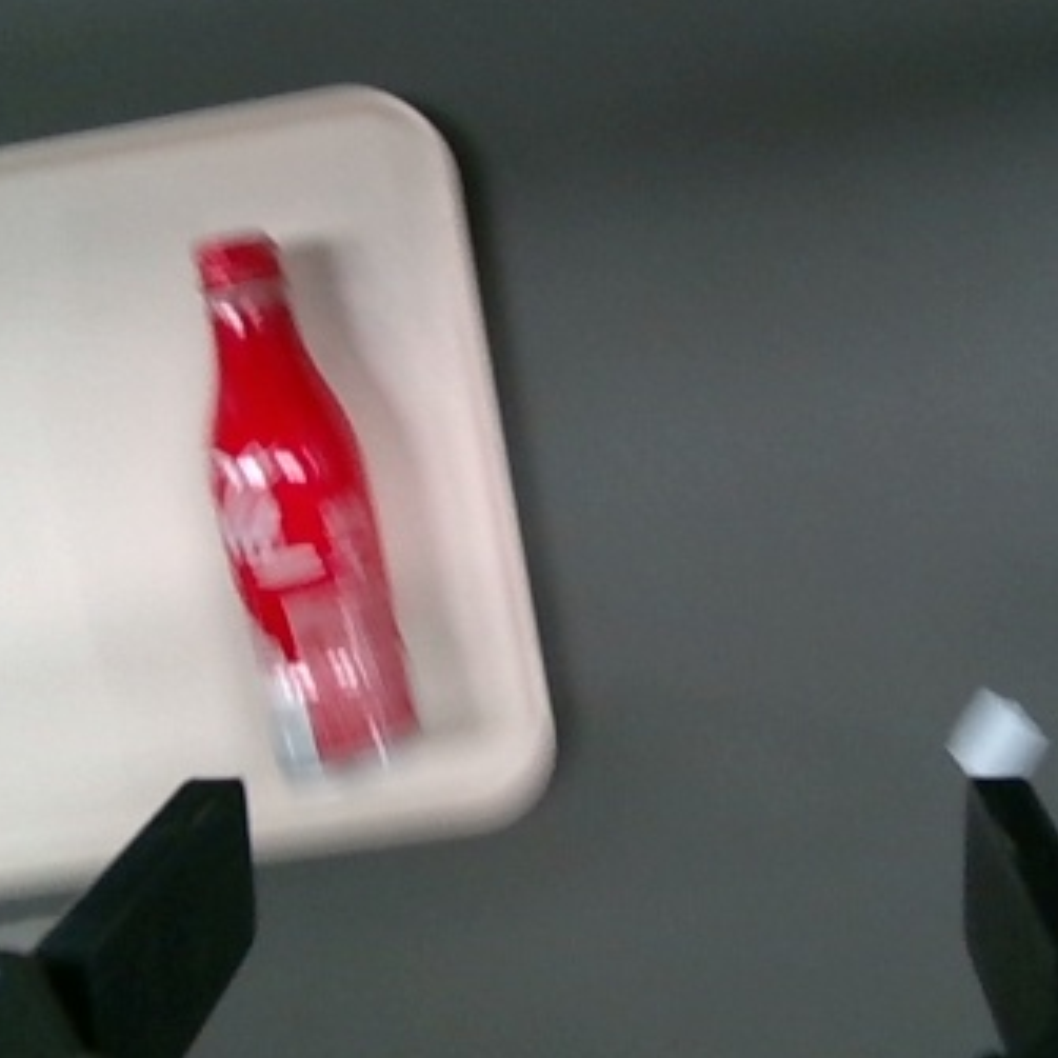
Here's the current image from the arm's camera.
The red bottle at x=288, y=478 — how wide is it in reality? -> 49 mm.
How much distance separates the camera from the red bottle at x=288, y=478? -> 402 mm.
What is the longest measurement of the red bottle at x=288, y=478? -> 184 mm.
